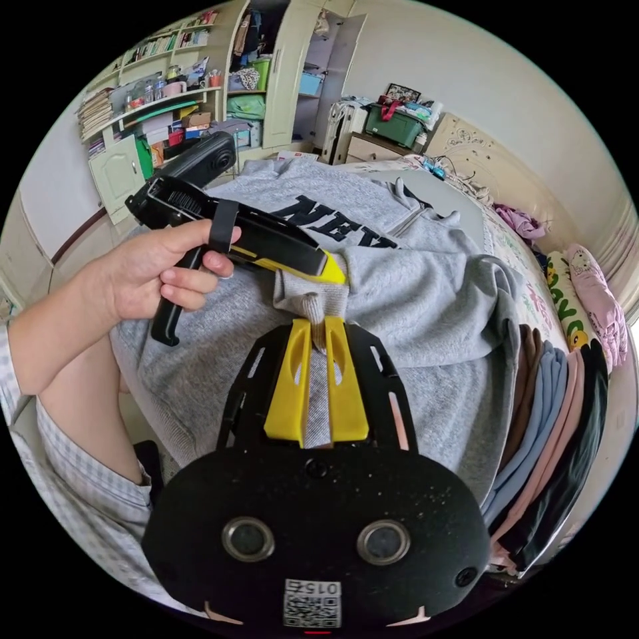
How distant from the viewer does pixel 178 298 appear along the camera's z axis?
14.6 centimetres

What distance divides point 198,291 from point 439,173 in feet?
5.902

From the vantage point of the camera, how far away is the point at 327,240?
0.904 ft

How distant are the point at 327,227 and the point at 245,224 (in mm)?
186

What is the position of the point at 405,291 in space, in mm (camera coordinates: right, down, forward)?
(119, -45, 233)

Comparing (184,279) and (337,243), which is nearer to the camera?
(184,279)

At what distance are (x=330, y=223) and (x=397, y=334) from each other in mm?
223

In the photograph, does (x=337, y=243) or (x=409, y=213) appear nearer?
(x=337, y=243)

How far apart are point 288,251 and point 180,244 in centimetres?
9.5

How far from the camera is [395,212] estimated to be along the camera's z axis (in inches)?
14.54

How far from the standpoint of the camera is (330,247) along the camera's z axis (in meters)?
0.267

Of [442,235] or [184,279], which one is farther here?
[442,235]

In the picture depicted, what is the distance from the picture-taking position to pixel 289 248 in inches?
6.37

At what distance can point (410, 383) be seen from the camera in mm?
193

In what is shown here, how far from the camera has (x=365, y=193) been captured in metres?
0.399

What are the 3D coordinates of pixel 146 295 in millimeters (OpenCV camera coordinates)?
(-161, -28, 136)

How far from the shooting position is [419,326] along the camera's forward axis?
0.716 feet

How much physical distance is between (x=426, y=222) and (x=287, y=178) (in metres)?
0.359

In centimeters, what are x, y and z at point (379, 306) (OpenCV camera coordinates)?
(7.5, -2.2, 21.8)

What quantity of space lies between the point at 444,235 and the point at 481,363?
316 mm

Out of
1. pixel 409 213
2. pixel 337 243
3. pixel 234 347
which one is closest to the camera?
pixel 234 347

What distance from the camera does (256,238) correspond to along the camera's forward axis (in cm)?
15.5

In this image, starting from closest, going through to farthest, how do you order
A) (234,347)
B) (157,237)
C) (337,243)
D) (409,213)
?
(157,237) → (234,347) → (337,243) → (409,213)
